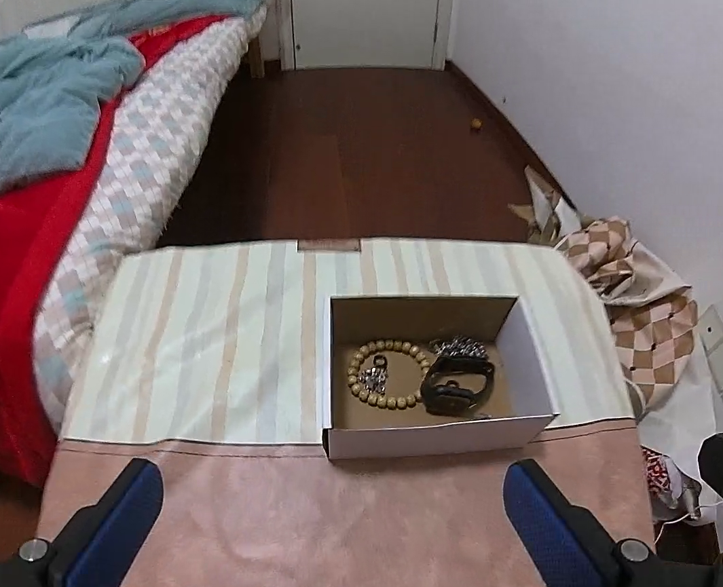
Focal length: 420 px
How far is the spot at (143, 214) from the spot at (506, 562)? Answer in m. about 0.604 m
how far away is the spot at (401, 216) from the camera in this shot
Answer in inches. about 48.5 in
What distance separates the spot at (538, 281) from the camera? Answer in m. about 0.465 m
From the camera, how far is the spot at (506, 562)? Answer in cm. about 26.7 cm
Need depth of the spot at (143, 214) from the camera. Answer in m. about 0.533 m
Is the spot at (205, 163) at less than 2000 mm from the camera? yes
